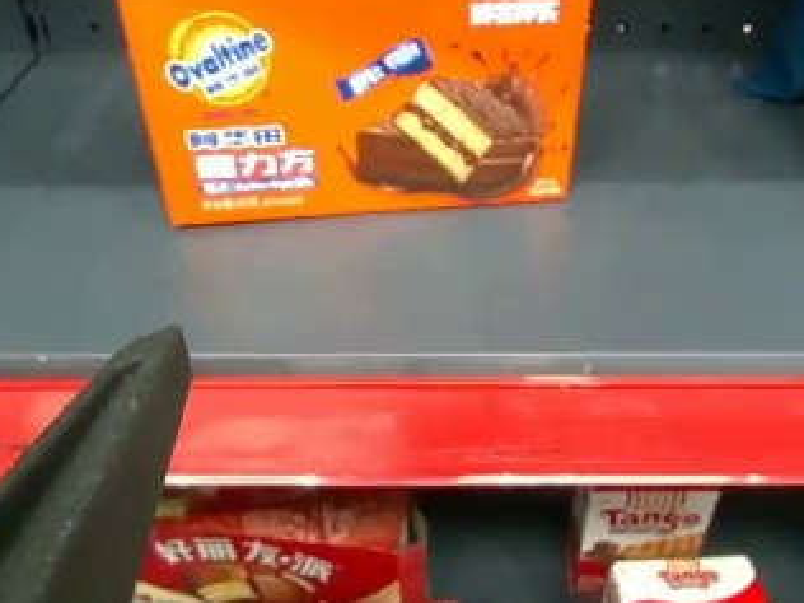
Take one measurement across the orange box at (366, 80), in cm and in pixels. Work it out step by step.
Real size ≈ 18.0 cm
Opposite edges: (139, 87), (581, 74)
Size in pixels = √((581 − 139)² + (87 − 74)²) = 442 px
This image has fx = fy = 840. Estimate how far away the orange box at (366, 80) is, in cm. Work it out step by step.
Depth = focal length × real size / size in pixels = 840 × 18.0 / 442 = 34.2 cm
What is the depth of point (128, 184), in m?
0.395
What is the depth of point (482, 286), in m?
0.345
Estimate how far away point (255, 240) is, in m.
0.363
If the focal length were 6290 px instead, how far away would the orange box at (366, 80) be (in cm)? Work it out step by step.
Depth = focal length × real size / size in pixels = 6290 × 18.0 / 442 = 256.2 cm
